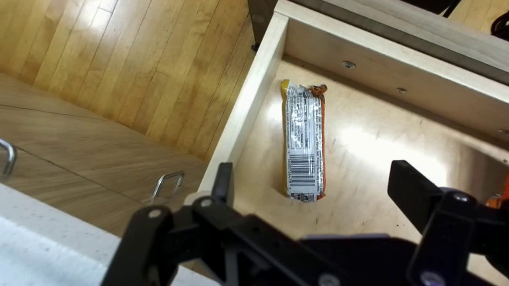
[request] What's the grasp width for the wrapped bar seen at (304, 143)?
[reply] around 4.0 centimetres
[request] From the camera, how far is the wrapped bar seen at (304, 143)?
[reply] around 28.7 centimetres
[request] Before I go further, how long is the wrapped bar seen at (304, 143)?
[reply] around 11.8 centimetres
